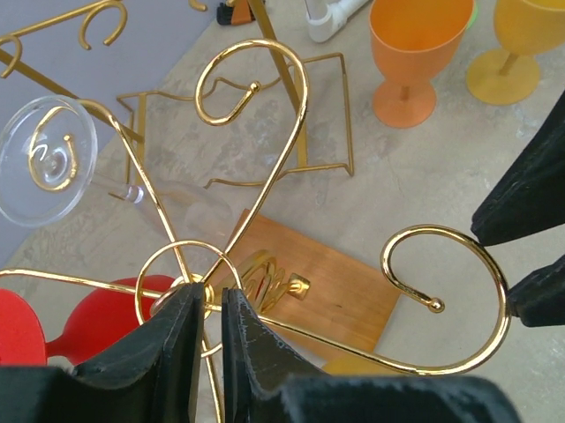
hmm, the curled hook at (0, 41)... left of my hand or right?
left

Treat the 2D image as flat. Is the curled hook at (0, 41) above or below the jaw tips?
above

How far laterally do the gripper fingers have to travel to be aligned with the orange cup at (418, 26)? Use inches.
7.8 inches right

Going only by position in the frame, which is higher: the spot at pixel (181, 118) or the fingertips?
the spot at pixel (181, 118)

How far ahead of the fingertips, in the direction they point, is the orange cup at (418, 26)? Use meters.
0.309 meters

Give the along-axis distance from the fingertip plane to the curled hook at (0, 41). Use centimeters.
18.1 centimeters

